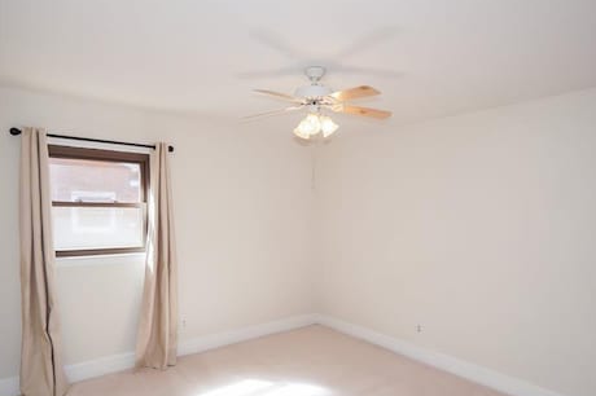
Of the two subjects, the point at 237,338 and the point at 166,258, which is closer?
the point at 166,258

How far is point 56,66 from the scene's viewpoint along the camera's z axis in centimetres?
266

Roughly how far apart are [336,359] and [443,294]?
1283 mm

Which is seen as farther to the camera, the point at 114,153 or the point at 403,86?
the point at 114,153

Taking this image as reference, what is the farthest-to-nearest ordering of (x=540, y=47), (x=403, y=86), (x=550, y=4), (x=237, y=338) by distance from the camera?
(x=237, y=338), (x=403, y=86), (x=540, y=47), (x=550, y=4)

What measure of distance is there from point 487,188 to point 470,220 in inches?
13.1

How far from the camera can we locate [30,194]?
309 cm

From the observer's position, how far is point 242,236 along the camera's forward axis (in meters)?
4.52

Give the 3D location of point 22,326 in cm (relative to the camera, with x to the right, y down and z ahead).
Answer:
(-225, 106, 305)

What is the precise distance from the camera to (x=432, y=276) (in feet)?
12.9

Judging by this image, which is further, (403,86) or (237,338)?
(237,338)

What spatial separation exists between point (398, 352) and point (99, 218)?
3.36 meters

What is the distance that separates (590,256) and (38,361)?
14.5ft

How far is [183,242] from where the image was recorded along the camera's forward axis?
405 centimetres

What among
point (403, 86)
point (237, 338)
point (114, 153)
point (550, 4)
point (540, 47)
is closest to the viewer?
point (550, 4)

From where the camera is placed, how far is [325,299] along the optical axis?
5115 mm

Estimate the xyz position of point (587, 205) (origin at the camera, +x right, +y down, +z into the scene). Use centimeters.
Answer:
(218, 6, 296)

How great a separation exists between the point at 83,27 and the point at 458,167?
126 inches

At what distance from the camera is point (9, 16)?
1987 millimetres

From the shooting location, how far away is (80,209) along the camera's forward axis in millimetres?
3503

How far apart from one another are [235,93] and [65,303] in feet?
7.79

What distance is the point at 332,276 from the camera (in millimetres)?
5048

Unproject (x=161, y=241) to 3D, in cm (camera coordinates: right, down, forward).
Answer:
(-133, 43, 372)
